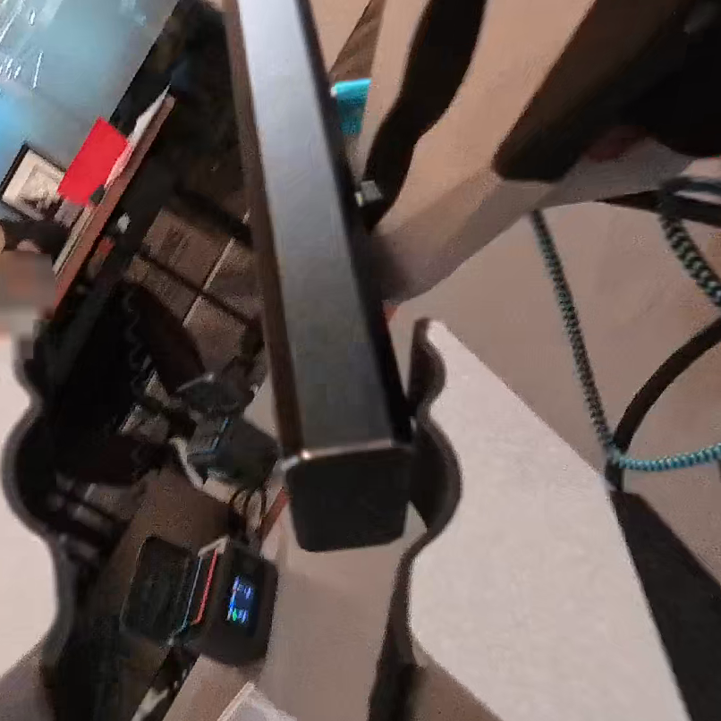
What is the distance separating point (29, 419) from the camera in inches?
3.72

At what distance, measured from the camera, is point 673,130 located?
0.13m

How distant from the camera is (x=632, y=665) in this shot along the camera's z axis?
0.07 meters

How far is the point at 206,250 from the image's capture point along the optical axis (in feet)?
13.74

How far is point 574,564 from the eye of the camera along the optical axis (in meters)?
0.09

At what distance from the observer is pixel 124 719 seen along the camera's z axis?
0.62 m

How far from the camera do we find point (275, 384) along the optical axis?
133 millimetres

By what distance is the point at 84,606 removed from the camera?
638 millimetres

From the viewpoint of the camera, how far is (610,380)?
0.39 metres
